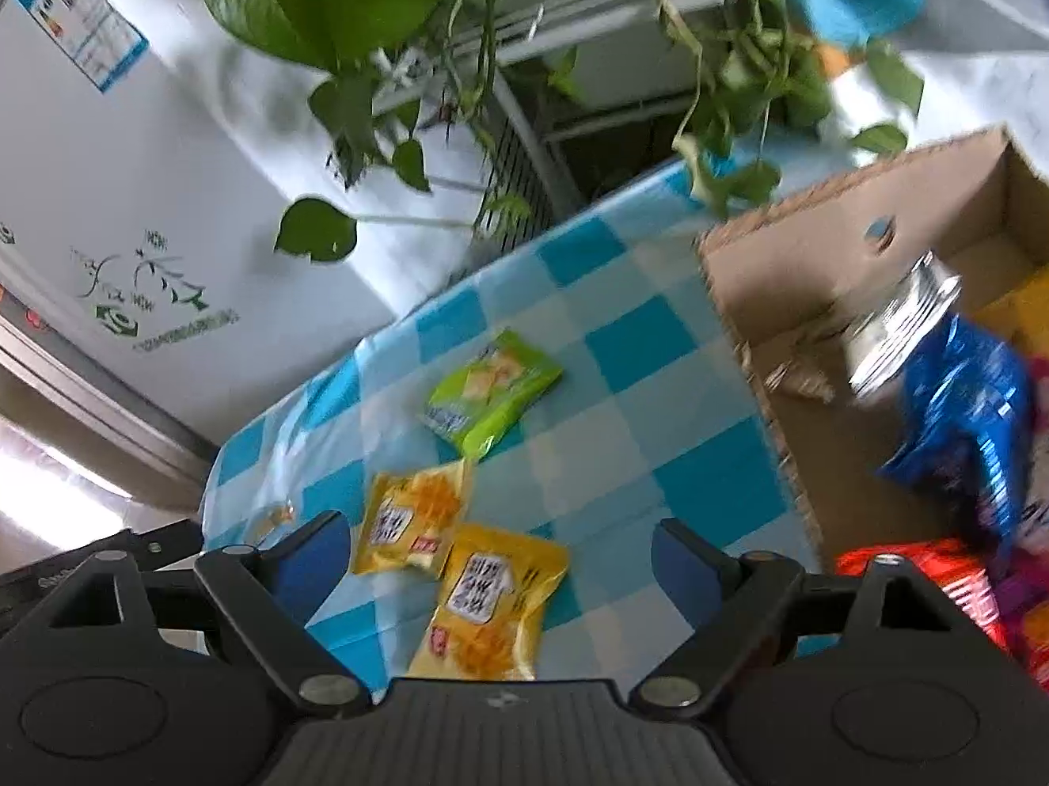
Q: Relative to the dark blue bag @ 971,411, which way is the green snack packet in the photo: right or left?
a. left b. right
A: a
Q: In comparison to the green snack packet, how is the dark blue bag @ 971,411 placed relative to the camera: closer or farther?
a. closer b. farther
A: a
